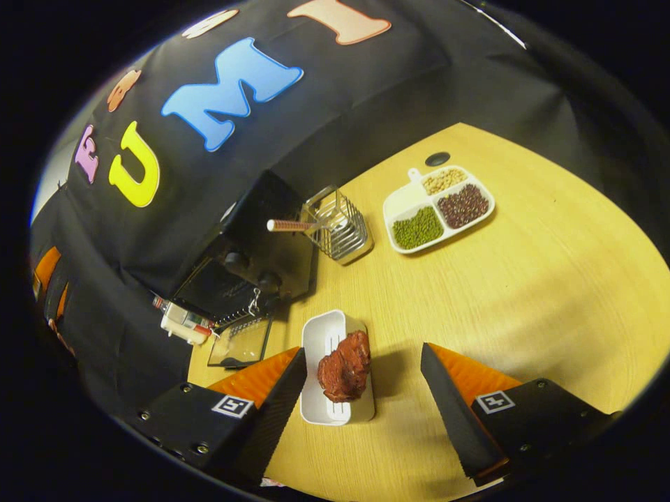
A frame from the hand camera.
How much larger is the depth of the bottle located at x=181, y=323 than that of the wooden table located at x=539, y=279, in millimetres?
343 mm
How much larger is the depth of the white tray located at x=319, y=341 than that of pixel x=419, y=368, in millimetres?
80 mm
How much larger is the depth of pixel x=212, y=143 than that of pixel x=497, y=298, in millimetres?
315 mm
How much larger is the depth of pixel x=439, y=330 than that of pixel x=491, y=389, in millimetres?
121 mm
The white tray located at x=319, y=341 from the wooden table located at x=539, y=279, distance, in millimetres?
254 mm
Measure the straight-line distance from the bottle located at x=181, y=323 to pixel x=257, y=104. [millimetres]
670 mm
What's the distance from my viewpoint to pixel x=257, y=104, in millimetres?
413 mm
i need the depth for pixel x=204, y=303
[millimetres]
420 mm
